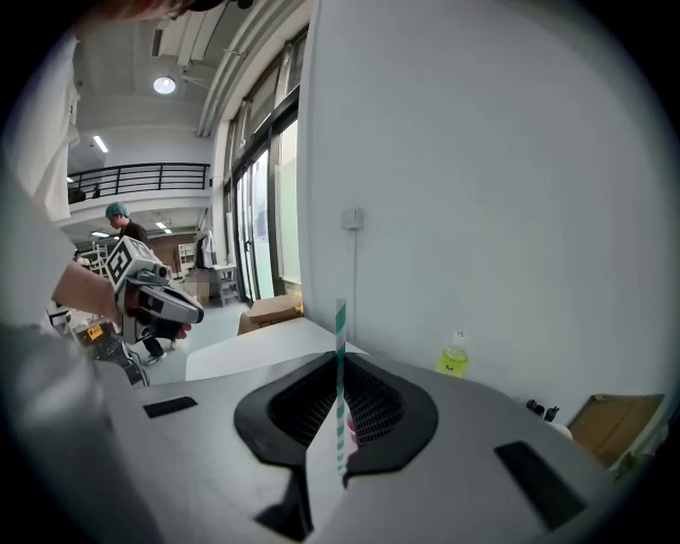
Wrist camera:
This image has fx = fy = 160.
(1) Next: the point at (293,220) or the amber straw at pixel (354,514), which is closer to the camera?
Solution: not found
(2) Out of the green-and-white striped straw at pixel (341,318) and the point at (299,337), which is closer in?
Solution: the green-and-white striped straw at pixel (341,318)
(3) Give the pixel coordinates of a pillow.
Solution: not in view
